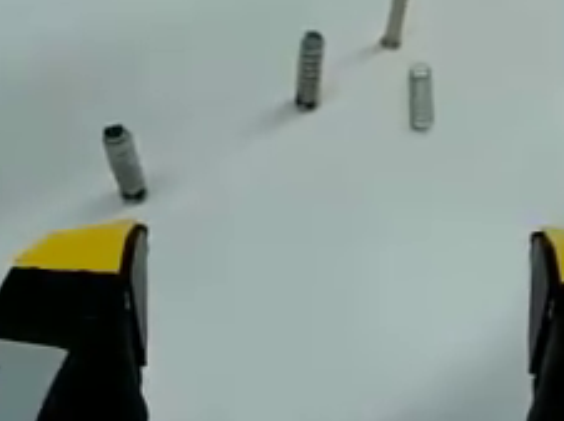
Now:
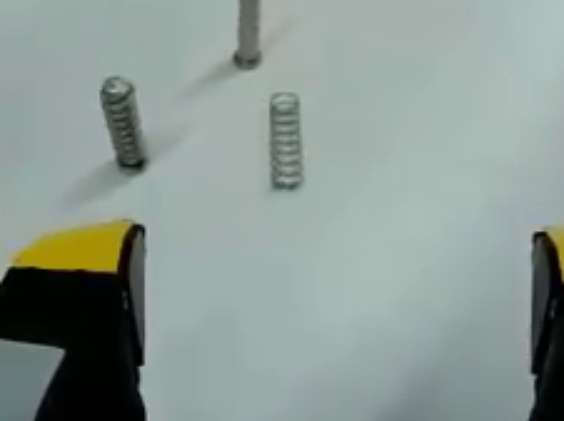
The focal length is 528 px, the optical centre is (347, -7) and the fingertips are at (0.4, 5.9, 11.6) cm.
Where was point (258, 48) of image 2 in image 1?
[399, 36]
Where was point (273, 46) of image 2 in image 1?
[409, 38]
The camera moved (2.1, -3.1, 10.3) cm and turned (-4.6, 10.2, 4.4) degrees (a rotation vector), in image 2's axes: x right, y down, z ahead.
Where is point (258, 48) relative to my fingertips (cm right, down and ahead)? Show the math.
Match in image 1: (399, 36)
Lens distortion: small
With the camera's turn undone = (399, 36) rotated by (4.6, -10.2, -4.4) degrees = (306, -7)
Parallax in y = -7 - 48 = -55 px
Pixels from centre = -7 - (-7) = 0 px
Depth = (focal length · move down - pixels from centre · move ahead) / parallax = (528 · (-3.1) - 0 · 10.3) / (-55) = (-1636.8 - 0) / (-55) = -1636.8 / (-55) = 29.8 cm
Right of the camera = (x - centre x) · depth / focal length = (258 - 347) · 29.8 / 528 = -5.0 cm
Down from the camera = (y - centre y) · depth / focal length = (48 - (-7)) · 29.8 / 528 = 3.1 cm
Offset = (right, down, depth) - fingertips = (-5.0, 3.1, 29.8) - (0.4, 5.9, 11.6) = (-5.4, -2.8, 18.2) cm
Between the fingers? no
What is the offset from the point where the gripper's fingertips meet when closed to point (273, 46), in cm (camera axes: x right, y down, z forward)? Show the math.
Match in image 1: (409, 38)
Lens distortion: small
With the camera's turn undone = (409, 38) rotated by (4.6, -10.2, -4.4) degrees = (316, -6)
Parallax in y = -6 - 46 = -52 px
Pixels from centre = -6 - (-7) = 1 px
Depth = (focal length · move down - pixels from centre · move ahead) / parallax = (528 · (-3.1) - 1 · 10.3) / (-52) = (-1636.8 - 10.3) / (-52) = -1647.1 / (-52) = 31.7 cm
Right of the camera = (x - centre x) · depth / focal length = (273 - 347) · 31.7 / 528 = -4.4 cm
Down from the camera = (y - centre y) · depth / focal length = (46 - (-7)) · 31.7 / 528 = 3.2 cm
Offset = (right, down, depth) - fingertips = (-4.4, 3.2, 31.7) - (0.4, 5.9, 11.6) = (-4.8, -2.7, 20.1) cm
Between the fingers? no
